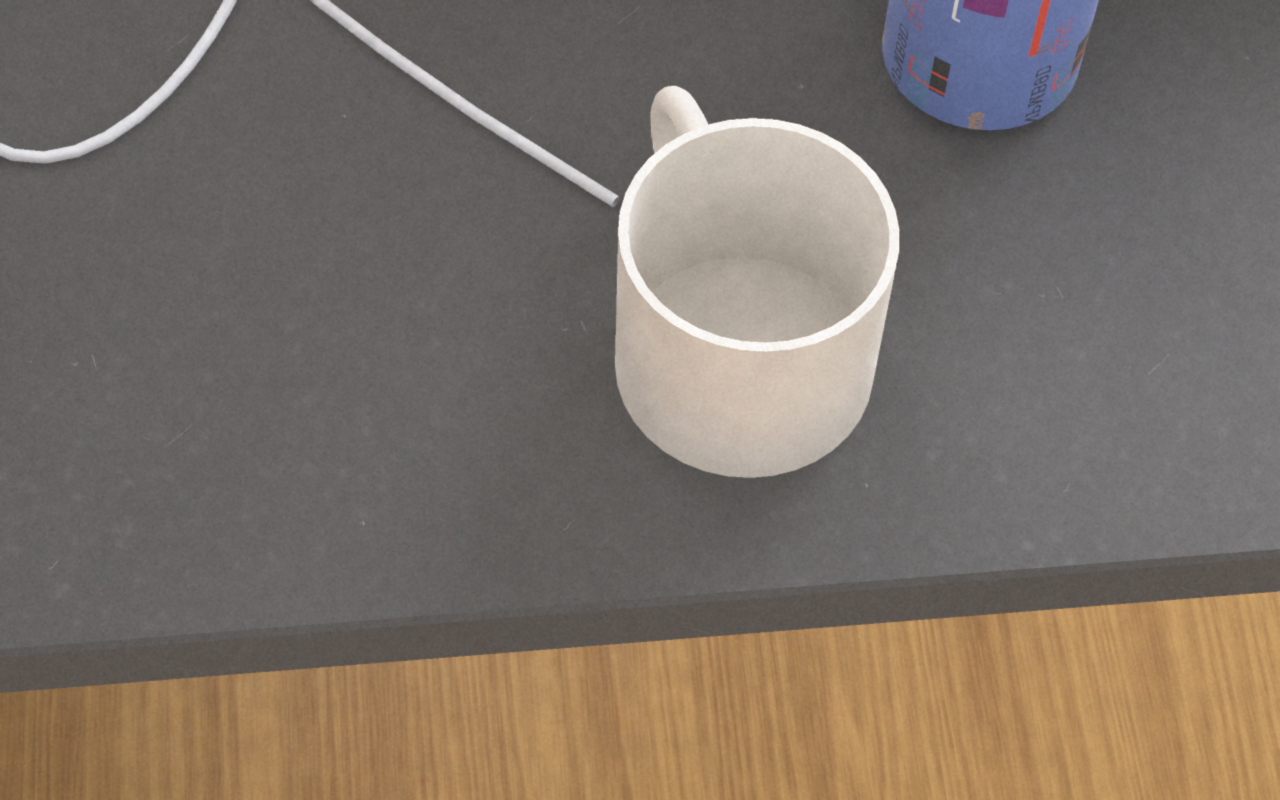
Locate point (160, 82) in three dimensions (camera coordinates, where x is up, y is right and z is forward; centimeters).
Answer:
(11.3, -17.1, 88.7)

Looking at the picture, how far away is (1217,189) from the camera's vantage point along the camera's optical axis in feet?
2.86

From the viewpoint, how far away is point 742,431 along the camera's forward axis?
78.5cm

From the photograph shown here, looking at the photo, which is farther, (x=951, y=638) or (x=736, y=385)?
(x=951, y=638)

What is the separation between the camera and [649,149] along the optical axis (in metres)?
0.88

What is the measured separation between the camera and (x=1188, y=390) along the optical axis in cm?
83.1

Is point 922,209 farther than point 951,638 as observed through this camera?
No

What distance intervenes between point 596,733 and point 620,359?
3.059 ft

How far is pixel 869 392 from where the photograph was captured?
81.9 centimetres

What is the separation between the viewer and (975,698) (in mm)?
1728

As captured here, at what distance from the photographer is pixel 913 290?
2.785 feet

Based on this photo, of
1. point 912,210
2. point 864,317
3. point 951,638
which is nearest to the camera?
point 864,317

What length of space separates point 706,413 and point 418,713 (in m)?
0.97

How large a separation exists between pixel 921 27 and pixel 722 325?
4.85 inches

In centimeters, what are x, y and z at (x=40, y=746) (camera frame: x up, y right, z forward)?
(-23.6, -40.7, 169.5)

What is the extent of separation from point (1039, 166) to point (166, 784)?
989 millimetres

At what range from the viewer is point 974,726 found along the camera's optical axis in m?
1.72

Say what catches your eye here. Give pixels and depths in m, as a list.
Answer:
- mug [750,274]: 0.846 m
